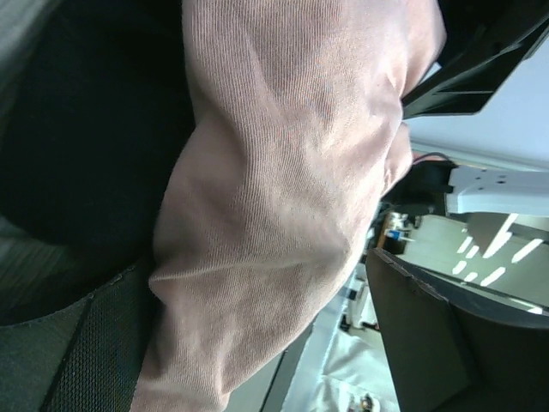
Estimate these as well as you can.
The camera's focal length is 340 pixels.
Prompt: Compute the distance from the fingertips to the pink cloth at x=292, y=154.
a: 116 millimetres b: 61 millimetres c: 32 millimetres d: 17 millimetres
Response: b: 61 millimetres

